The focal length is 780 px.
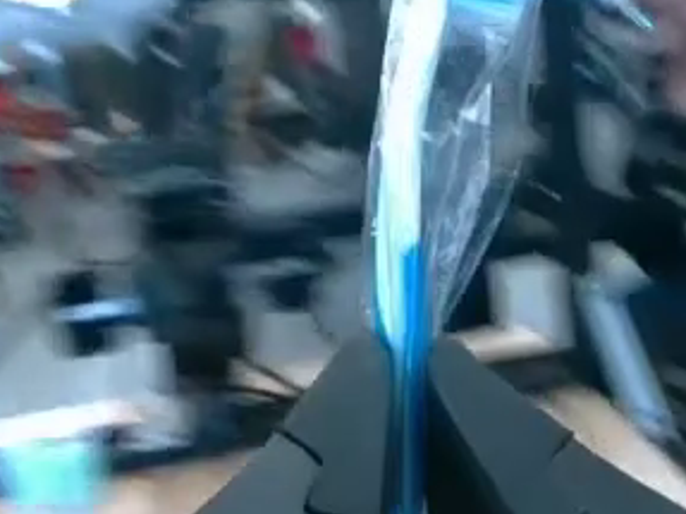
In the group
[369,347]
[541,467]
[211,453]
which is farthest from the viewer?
[211,453]

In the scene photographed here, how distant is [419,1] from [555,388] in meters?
0.647

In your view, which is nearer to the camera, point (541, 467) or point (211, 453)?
point (541, 467)

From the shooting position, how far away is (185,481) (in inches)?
25.97

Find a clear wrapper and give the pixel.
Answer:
(448, 132)

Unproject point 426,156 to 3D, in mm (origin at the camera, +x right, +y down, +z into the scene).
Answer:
(12, -14, 107)

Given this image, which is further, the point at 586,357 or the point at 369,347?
the point at 586,357

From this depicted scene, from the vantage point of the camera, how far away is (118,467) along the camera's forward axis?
691 mm

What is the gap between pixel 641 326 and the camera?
76.9cm

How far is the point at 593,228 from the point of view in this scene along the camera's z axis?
0.715m

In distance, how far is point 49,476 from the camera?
646 mm

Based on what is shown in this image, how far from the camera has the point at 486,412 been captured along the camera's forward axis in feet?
0.267

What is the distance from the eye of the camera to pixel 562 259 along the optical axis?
2.362 feet

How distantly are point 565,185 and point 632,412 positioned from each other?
0.672 feet

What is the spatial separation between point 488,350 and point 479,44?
0.677 metres

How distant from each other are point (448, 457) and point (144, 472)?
65.1 cm

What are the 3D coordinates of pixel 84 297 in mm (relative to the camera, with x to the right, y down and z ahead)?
(-196, 31, 583)

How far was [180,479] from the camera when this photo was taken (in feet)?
2.166
